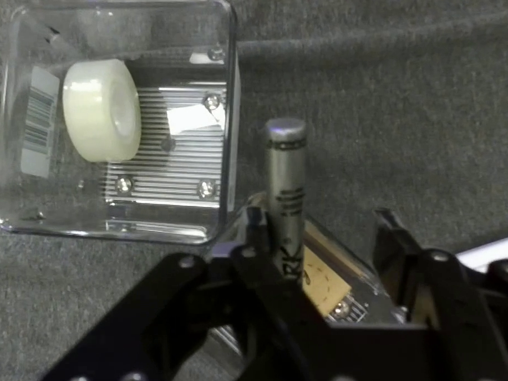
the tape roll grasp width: 0.038 m
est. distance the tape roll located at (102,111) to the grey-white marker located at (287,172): 0.107 m
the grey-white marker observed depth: 0.144 m
